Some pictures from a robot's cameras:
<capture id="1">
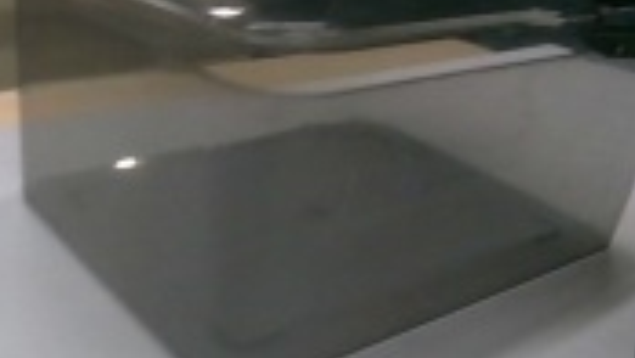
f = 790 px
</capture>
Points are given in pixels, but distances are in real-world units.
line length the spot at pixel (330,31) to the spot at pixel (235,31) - 0.026 meters
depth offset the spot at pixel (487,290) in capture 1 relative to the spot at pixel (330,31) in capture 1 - 0.095 meters
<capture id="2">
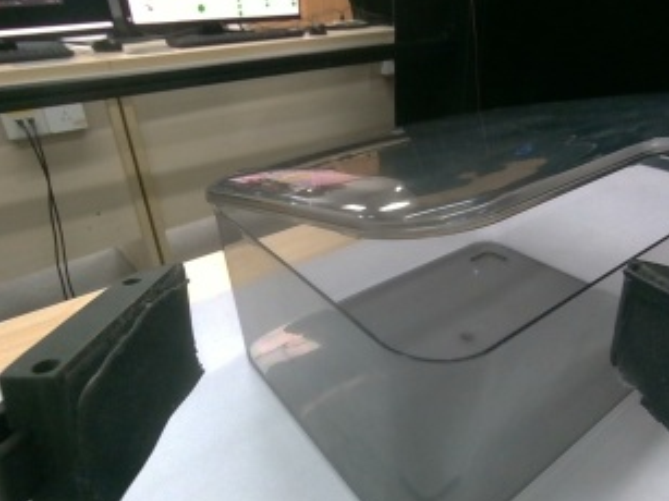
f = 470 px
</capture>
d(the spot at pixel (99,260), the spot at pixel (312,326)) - 1.636 meters
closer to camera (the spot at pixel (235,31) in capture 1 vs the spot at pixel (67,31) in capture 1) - the spot at pixel (235,31) in capture 1
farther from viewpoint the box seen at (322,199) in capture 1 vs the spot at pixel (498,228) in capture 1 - the spot at pixel (498,228) in capture 1
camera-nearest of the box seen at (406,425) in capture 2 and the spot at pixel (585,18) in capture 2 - the box seen at (406,425) in capture 2
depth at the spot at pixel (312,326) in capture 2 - 0.175 meters
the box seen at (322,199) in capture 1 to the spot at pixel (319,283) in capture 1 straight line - 0.030 meters
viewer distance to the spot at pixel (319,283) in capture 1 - 0.241 meters
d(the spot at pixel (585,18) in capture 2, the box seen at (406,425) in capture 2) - 1.339 meters
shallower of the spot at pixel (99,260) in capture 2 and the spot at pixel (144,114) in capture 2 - the spot at pixel (144,114) in capture 2
